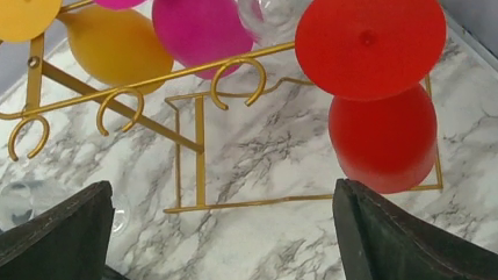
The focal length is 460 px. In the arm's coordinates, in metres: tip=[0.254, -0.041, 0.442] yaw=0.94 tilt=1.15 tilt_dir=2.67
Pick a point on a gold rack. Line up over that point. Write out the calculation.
Gold rack: at (42, 69)
Going straight down, the gripper lands at: (367, 234)
Offset right in the picture ≈ -0.182 m
Offset up in the picture ≈ 0.111 m
Picture right, in the arm's axes = (cos(yaw), sin(yaw)) = (cos(0.94), sin(0.94)) = (0.590, 0.808)
Picture up, in the arm's axes = (-sin(yaw), cos(yaw)) = (-0.808, 0.590)
Move = offset right * picture right + offset up * picture up = -0.182 * (0.590, 0.808) + 0.111 * (-0.808, 0.590) = (-0.197, -0.082) m
Target = tip + move = (0.254, -0.041) + (-0.197, -0.082) = (0.057, -0.123) m
Length of the move = sqrt((-0.197)^2 + (-0.082)^2) = 0.213 m
Already lined up (within 0.02 m)? 0.213 >= 0.02, so no
